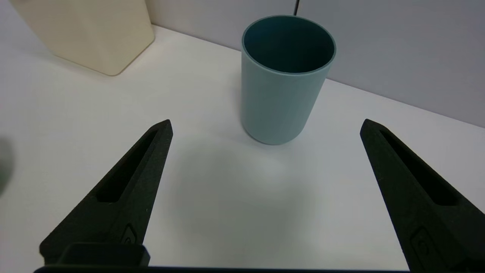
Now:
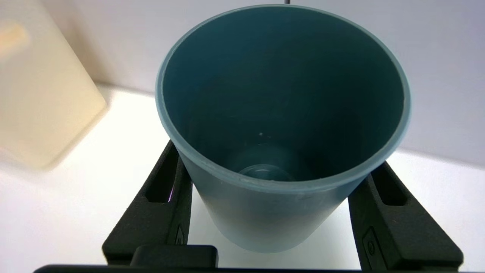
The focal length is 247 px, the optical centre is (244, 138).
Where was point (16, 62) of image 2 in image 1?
out of view
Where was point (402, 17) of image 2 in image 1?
out of view
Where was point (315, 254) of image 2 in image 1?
[296, 141]
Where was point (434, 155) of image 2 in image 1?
[383, 91]
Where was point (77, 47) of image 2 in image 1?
out of view
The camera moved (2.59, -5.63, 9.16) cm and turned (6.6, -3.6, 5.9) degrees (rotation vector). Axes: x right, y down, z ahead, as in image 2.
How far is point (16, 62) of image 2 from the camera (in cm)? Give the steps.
Same point in image 1: out of view, so can't triangulate
Depth ≈ 18.9 cm
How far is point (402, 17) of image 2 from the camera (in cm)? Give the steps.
Same point in image 1: out of view, so can't triangulate
Depth ≈ 13.6 cm
